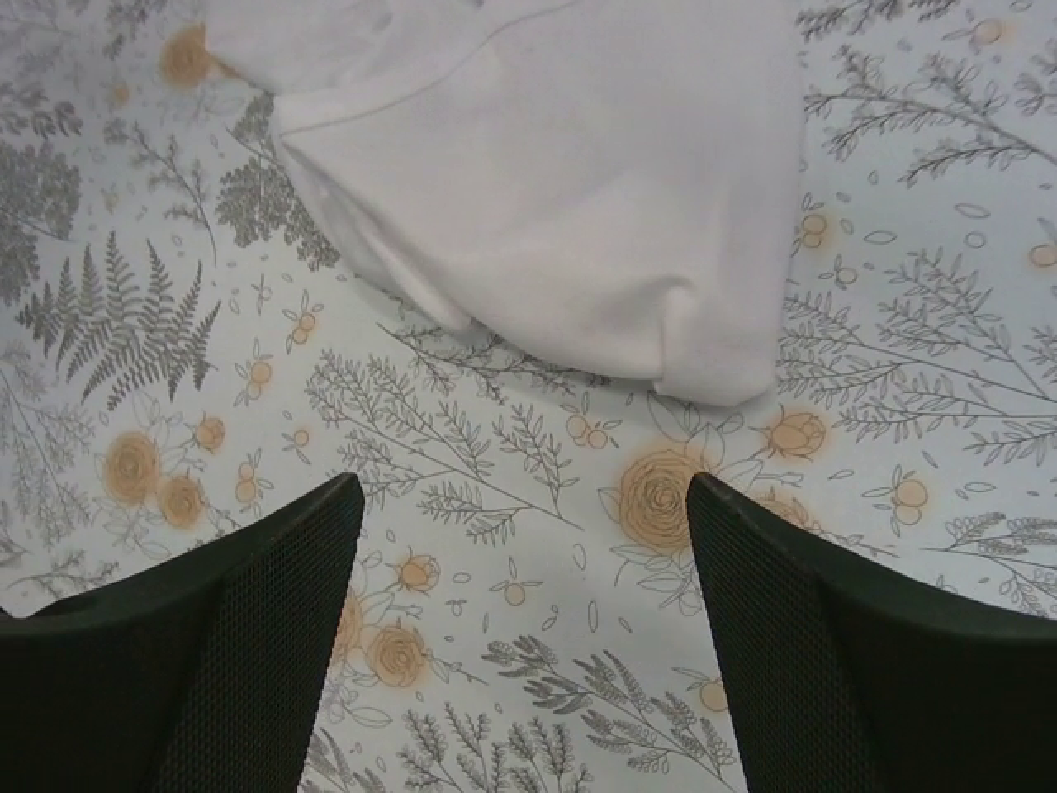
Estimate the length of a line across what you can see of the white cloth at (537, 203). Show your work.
Real size: about 21.3 cm
Opposite edges: (304, 203), (798, 203)
Apparent size = 798 - 304 = 494 px
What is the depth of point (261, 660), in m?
0.09
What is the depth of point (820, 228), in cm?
25.5
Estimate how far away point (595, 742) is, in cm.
26.2
